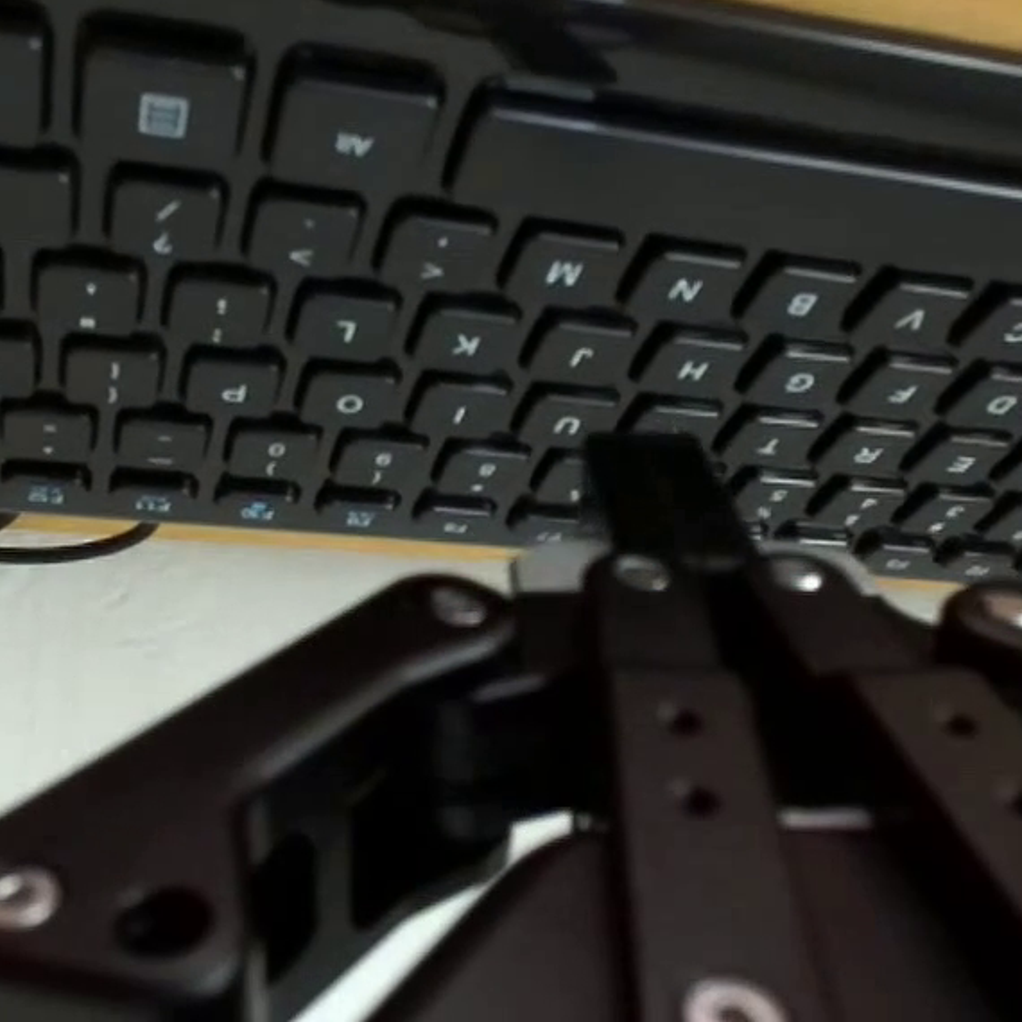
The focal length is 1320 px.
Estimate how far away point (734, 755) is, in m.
0.093
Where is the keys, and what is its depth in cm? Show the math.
Position in the image: (467, 336)
Opposite edges: (419, 335), (518, 343)
Size in pixels = sqrt((518 - 419)^2 + (343 - 335)^2) = 99 px
Physical size: about 1.5 cm
Depth = focal length * physical size / size in pixels = 1320 * 1.5 / 99 = 20.0 cm
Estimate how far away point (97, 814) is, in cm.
9.3
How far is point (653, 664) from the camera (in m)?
0.108
